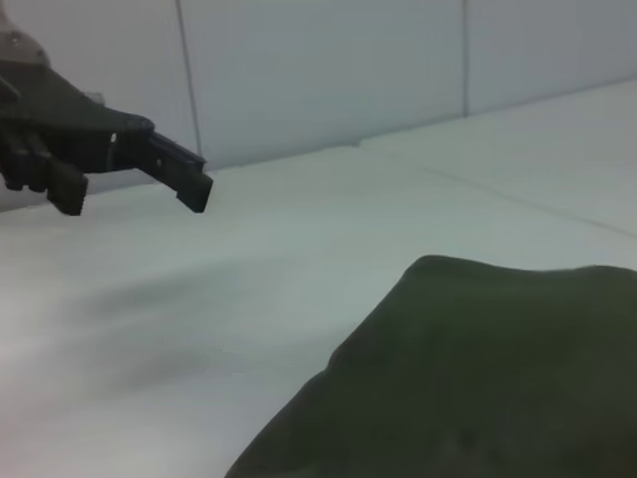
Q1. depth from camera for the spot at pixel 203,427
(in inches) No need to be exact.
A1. 17 inches

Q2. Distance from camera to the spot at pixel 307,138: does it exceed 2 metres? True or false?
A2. false

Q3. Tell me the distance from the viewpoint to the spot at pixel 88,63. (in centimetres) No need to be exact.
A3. 83 centimetres

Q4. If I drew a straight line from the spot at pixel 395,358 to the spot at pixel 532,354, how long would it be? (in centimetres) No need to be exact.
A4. 8 centimetres

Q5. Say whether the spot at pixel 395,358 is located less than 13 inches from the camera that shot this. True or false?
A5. false

